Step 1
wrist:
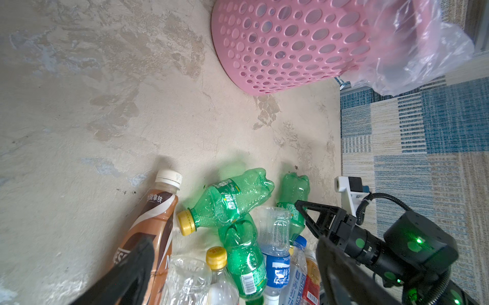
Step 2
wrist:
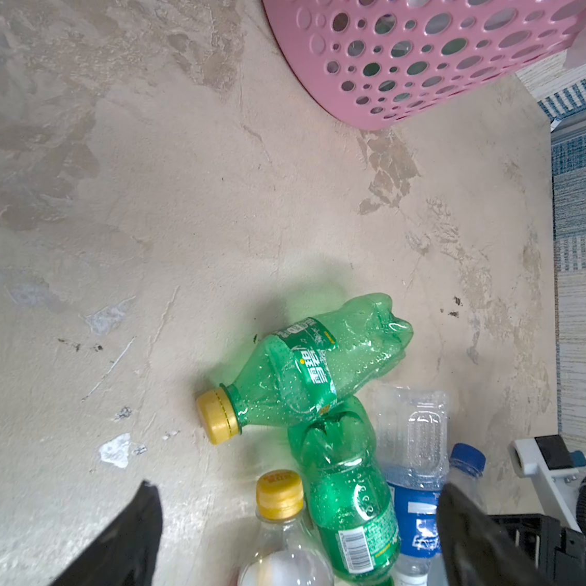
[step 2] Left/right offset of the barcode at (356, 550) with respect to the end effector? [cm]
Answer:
4.0 cm to the right.
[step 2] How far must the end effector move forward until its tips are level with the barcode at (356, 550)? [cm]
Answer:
About 7.6 cm.
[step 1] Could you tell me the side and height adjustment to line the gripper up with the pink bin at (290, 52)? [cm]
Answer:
8.1 cm to the right; 9.2 cm up.
